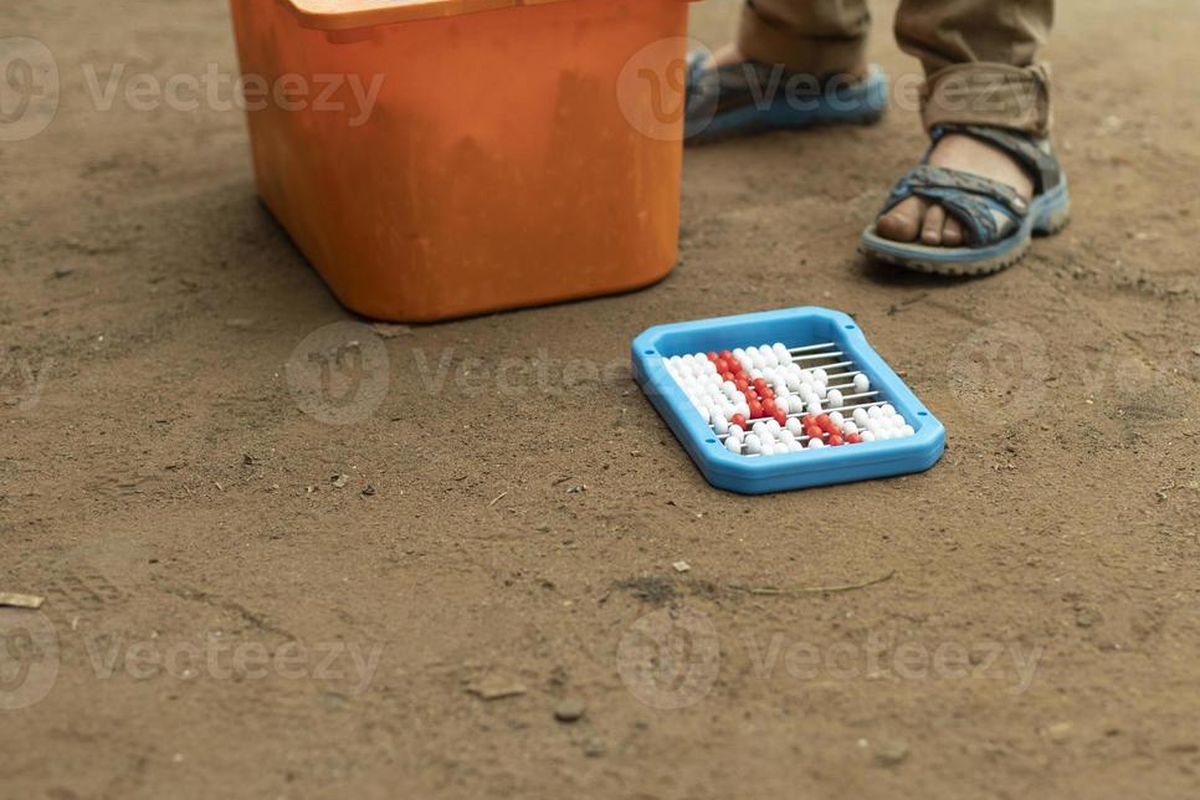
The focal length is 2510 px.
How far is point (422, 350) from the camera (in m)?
1.674
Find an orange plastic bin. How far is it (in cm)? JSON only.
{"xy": [467, 88], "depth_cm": 161.6}
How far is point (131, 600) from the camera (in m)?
1.438
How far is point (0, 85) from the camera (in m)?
2.032
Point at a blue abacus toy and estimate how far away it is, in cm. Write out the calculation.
Pixel: (784, 399)
Endpoints: (634, 363), (940, 440)
Apparent span = sqrt((940 - 634)^2 + (440 - 363)^2) = 316 px
Real span: about 20.2 cm
Depth = focal length * real span / apparent span = 2510 * 20.2 / 316 = 160.4 cm
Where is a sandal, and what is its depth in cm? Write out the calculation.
Pixel: (979, 208)
Endpoints: (867, 254), (1063, 172)
Apparent span = sqrt((1063 - 867)^2 + (254 - 172)^2) = 212 px
Real span: about 15.1 cm
Depth = focal length * real span / apparent span = 2510 * 15.1 / 212 = 178.8 cm
